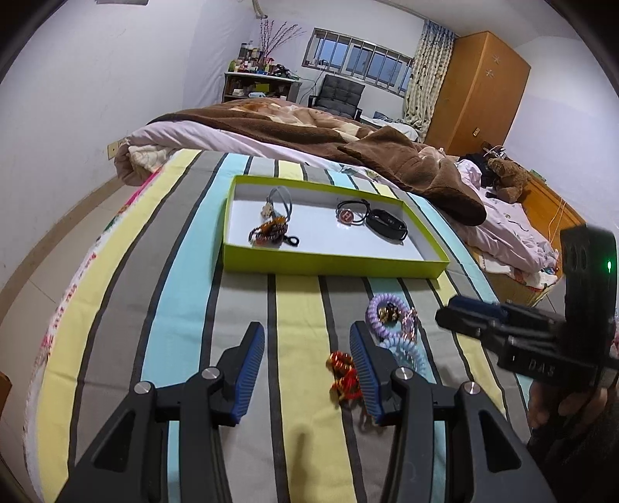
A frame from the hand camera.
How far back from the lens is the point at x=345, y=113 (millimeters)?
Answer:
2044 mm.
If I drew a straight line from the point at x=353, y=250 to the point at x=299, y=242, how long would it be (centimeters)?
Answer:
7 cm.
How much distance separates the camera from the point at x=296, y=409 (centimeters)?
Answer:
14 cm.
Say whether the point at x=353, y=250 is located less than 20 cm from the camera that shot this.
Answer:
No.
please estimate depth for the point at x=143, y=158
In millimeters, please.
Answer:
488 mm.
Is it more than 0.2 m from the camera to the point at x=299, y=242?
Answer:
Yes.
